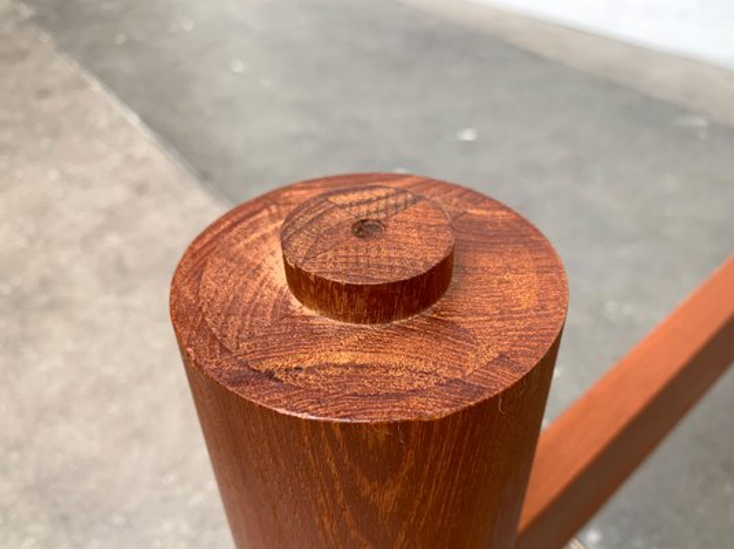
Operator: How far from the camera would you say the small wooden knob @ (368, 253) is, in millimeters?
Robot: 164 millimeters.
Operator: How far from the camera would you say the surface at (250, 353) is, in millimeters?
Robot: 158 millimeters.
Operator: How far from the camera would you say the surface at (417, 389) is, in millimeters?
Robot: 153 millimeters.
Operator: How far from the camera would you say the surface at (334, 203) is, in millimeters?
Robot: 177 millimeters.
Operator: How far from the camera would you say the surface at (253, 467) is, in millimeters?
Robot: 164 millimeters.
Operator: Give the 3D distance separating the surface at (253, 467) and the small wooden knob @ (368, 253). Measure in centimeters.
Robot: 3.7 centimeters.
